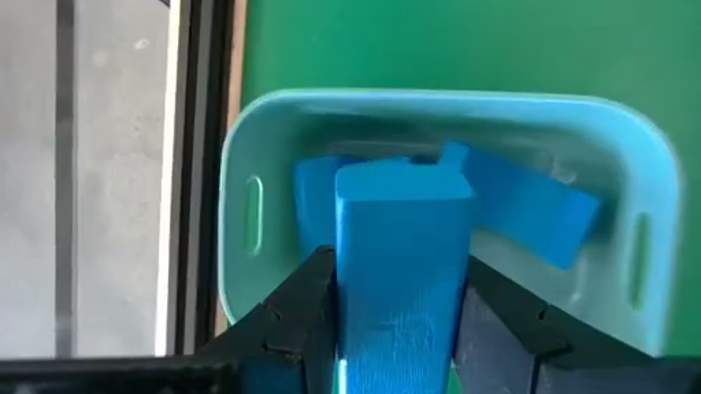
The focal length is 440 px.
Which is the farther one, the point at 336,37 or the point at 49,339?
the point at 49,339

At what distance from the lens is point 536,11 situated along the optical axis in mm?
184

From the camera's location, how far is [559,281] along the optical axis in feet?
0.627

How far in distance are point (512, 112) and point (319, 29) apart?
4.15 inches

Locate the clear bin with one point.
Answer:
[651, 253]

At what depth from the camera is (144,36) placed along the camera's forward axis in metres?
1.227

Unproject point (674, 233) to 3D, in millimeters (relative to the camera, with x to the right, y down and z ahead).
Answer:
(96, 11, 130)

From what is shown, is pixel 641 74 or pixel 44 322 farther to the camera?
pixel 44 322

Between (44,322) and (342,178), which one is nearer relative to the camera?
(342,178)

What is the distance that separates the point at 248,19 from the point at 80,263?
56.73 inches

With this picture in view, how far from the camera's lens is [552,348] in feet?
0.198

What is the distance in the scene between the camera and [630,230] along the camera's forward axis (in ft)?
0.512

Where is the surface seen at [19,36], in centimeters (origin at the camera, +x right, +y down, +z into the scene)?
(-104.0, -50.6, 137.0)

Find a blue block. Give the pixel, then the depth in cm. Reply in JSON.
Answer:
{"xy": [399, 253], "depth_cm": 8.1}

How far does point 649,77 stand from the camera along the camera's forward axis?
0.572ft

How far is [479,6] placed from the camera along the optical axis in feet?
0.627

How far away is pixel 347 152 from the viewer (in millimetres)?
209

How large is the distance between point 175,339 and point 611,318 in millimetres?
212
